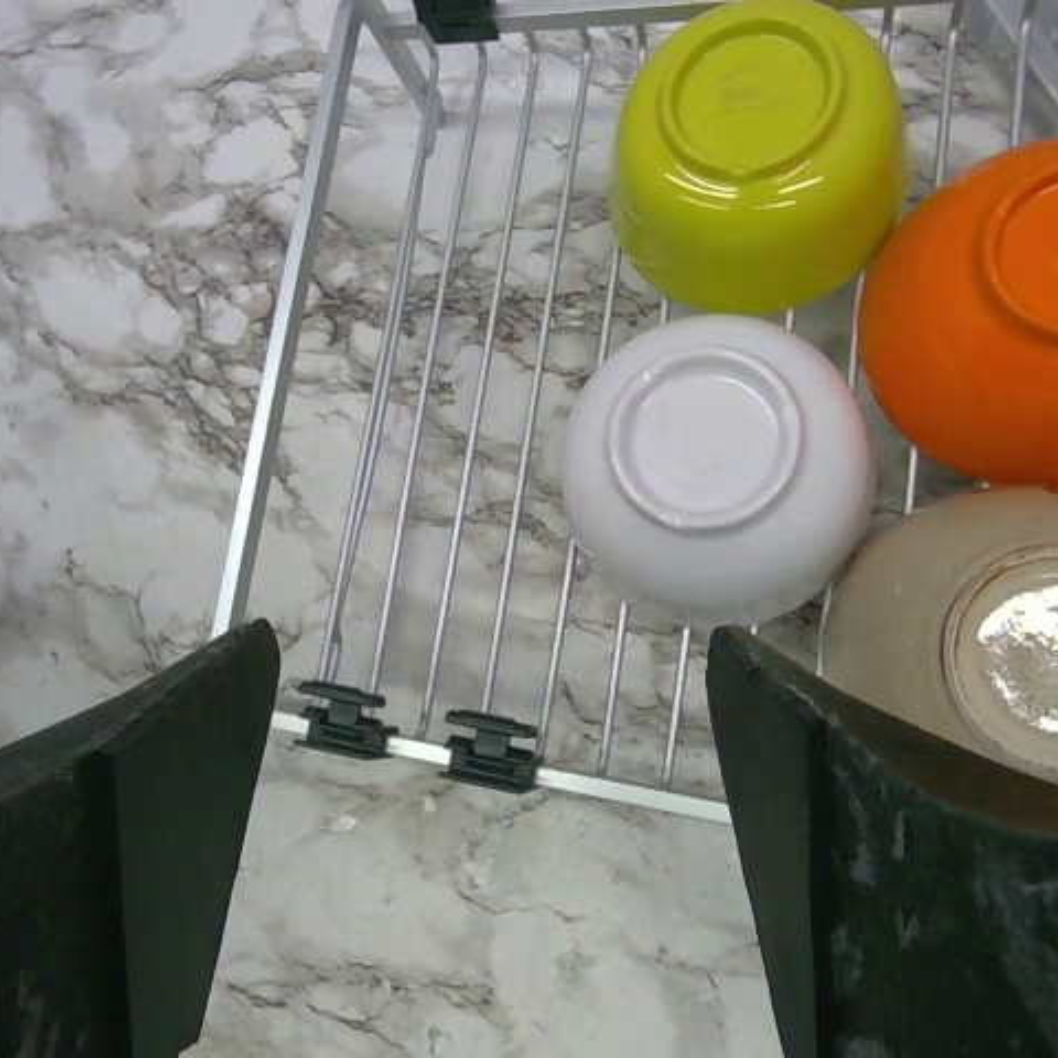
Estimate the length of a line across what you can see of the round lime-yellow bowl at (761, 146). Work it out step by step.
Actual span ≈ 9.9 cm
Edges: (613, 157), (904, 157)
Span in pixels = 904 − 613 = 291 px
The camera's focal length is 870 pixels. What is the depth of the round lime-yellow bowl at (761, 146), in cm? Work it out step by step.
Distance from the camera = focal length × actual span ÷ span in pixels = 870 × 9.9 ÷ 291 = 29.6 cm
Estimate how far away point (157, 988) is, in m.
0.10
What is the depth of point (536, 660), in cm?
37.2
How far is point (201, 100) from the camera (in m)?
0.48
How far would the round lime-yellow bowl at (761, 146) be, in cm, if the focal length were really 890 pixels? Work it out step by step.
Distance from the camera = focal length × actual span ÷ span in pixels = 890 × 9.9 ÷ 291 = 30.3 cm
